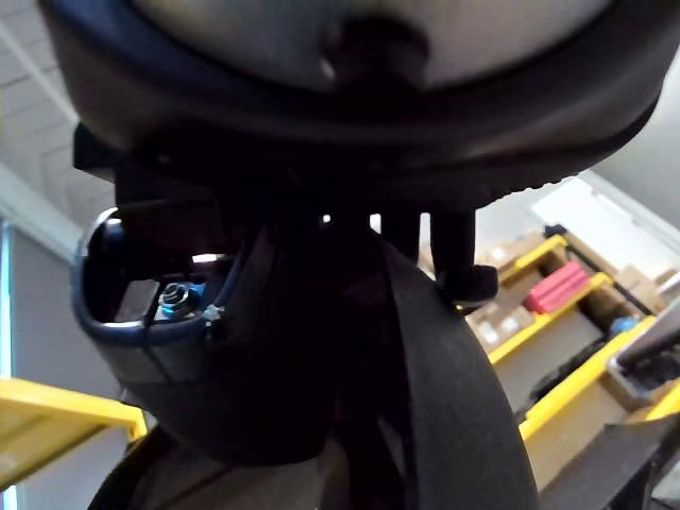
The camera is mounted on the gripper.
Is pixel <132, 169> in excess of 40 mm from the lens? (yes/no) Yes
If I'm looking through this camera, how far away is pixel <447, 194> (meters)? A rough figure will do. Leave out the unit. 0.07
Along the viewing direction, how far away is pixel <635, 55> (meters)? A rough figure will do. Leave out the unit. 0.05
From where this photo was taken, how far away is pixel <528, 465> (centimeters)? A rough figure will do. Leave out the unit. 6
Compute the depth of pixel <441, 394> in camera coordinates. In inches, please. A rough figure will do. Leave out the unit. 2
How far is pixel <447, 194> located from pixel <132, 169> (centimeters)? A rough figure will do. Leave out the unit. 7
